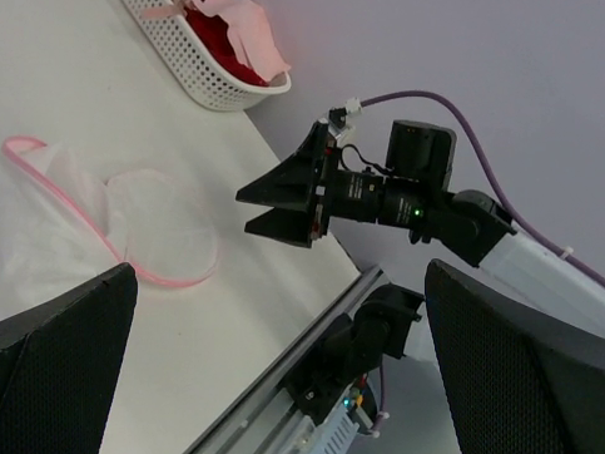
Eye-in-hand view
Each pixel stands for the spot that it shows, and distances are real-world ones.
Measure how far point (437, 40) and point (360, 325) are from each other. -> 48.0cm
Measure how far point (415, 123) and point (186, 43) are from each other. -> 40.0cm
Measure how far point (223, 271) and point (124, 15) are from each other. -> 47.3cm
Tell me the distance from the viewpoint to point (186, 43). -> 73.5cm
